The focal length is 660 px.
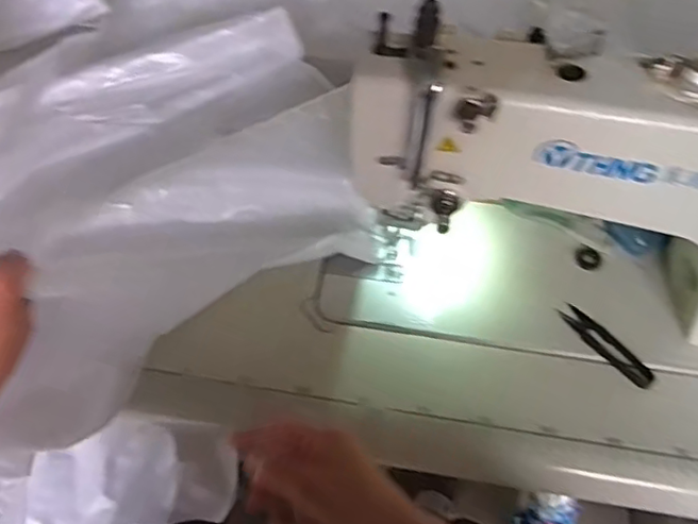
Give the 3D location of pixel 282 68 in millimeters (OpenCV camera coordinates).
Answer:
(-77, -225, 761)

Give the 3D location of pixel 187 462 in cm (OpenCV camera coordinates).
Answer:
(-26.1, 32.5, 105.0)

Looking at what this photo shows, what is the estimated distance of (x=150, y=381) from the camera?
556mm

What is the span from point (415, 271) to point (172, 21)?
0.51 meters

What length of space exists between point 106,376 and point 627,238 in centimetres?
50.6

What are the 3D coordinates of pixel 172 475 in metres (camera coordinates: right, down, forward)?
(-0.275, 0.334, 1.015)

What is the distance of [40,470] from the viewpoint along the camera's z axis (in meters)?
0.91

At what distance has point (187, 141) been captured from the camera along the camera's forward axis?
684 millimetres

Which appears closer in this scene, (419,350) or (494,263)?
(419,350)

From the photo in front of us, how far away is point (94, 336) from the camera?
0.56m

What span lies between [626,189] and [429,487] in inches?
32.54

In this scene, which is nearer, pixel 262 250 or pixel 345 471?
pixel 345 471

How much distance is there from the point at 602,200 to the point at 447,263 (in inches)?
7.41

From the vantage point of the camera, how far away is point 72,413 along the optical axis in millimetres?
552

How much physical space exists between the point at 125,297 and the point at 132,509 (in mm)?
544

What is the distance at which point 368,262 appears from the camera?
641 millimetres

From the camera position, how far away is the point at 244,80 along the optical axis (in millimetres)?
736

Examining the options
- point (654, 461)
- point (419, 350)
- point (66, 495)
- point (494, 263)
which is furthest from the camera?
point (66, 495)

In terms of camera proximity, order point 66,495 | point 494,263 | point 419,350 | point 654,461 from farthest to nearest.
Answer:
1. point 66,495
2. point 494,263
3. point 419,350
4. point 654,461

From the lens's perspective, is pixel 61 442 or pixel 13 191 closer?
pixel 61 442

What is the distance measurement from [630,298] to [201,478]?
0.72 metres

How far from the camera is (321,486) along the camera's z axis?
446mm

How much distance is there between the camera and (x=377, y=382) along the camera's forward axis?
1.848 feet
